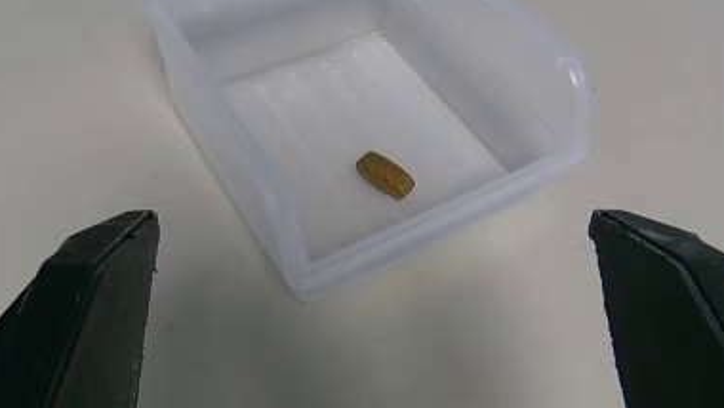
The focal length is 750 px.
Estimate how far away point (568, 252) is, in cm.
22.1
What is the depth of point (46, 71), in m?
0.260
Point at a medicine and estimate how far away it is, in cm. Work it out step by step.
Pixel: (383, 174)
Endpoints: (360, 159), (411, 193)
Apparent size = √((411 - 360)² + (193 - 159)²) = 61 px
Real size ≈ 1.8 cm
Distance from the camera = focal length × real size / apparent size = 750 × 1.8 / 61 = 22.1 cm
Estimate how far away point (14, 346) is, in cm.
8.2
